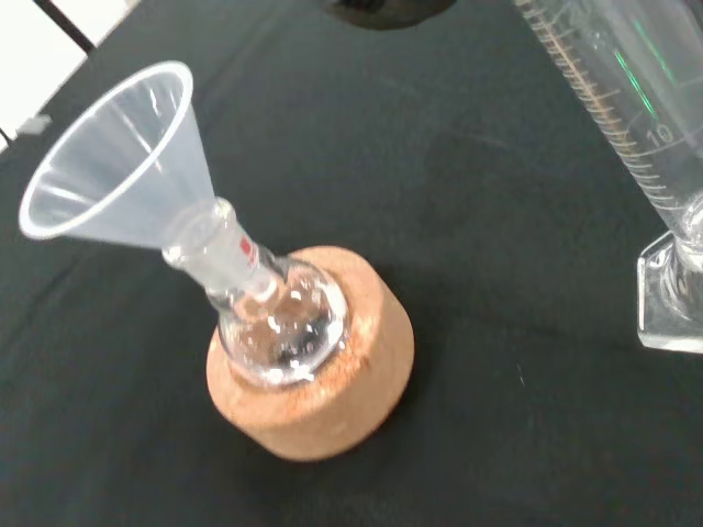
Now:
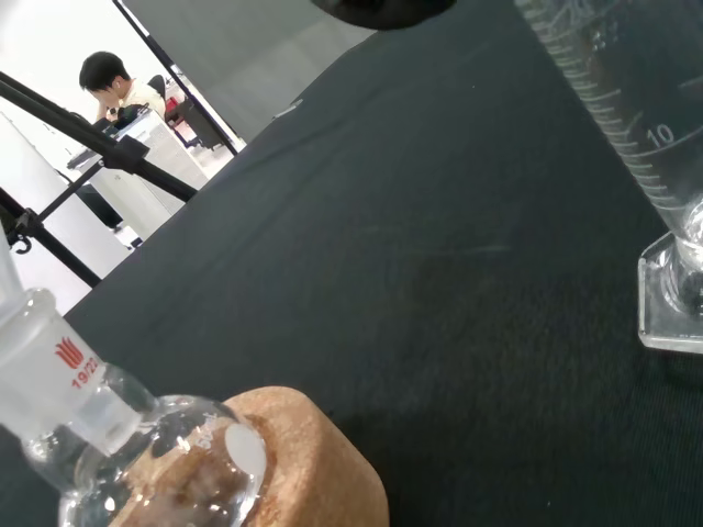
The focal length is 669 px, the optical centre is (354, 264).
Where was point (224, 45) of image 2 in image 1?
out of view
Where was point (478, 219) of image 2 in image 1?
[487, 106]
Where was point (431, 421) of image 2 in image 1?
[442, 279]
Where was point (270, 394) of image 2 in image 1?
[340, 256]
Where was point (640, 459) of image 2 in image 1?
[574, 333]
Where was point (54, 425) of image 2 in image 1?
[231, 286]
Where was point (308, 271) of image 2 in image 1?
[331, 112]
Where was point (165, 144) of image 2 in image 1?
out of view
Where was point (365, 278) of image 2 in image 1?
[386, 137]
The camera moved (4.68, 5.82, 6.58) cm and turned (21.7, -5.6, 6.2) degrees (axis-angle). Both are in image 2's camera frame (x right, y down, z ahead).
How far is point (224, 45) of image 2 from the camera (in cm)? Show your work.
Same point in image 1: out of view, so can't triangulate
Depth ≈ 233.2 cm
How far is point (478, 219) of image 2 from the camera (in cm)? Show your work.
Same point in image 1: (487, 106)
Lens distortion: small
Corrected for the turn = (487, 106) rotated by (-21.7, 5.6, -6.2) degrees = (549, 345)
Disparity in y = 345 - 219 = 126 px
Pixels from centre = 345 - 264 = 81 px
Depth = (focal length × move down - pixels from centre × move ahead) / disparity = (669 × 5.82 - 81 × 6.58) / 126 = (3893.58 - 532.98) / 126 = 3360.6 / 126 = 26.7 cm
